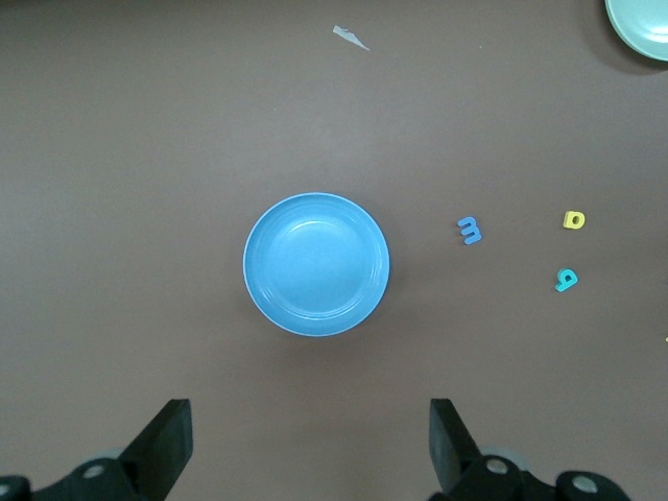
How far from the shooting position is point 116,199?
557mm

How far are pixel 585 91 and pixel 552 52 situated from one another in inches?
2.70

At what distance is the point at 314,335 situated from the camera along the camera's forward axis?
56.1cm

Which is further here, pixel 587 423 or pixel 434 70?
pixel 587 423

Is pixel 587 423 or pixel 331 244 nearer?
pixel 331 244

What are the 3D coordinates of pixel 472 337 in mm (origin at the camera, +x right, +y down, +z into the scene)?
(196, 120, 587)

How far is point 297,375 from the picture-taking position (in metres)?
0.591

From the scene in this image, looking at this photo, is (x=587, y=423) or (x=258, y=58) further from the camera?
(x=587, y=423)

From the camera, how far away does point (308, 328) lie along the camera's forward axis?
0.564 metres

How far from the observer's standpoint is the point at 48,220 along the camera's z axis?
22.03 inches

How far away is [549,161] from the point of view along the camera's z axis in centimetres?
55.6

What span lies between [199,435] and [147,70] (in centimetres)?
52.3

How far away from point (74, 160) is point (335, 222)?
1.206 feet

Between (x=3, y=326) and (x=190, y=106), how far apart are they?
0.416 metres

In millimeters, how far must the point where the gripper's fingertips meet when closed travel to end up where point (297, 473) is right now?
524

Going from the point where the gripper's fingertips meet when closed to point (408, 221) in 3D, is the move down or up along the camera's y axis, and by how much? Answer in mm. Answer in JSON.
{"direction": "up", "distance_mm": 109}

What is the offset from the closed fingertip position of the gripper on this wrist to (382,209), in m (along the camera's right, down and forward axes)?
(0.073, -0.126, 0.398)

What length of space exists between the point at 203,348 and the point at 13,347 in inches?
10.87

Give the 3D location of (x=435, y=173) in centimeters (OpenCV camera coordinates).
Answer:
(13.6, -11.2, 55.7)

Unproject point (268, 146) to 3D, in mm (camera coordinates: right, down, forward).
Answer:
(-93, -148, 550)

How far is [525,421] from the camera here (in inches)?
23.75

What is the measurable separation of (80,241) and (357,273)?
0.391m

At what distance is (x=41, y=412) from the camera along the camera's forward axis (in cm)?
59.5

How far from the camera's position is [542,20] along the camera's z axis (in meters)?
0.532

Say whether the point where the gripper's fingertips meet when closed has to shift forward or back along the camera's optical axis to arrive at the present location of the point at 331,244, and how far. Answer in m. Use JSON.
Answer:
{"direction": "forward", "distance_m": 0.399}
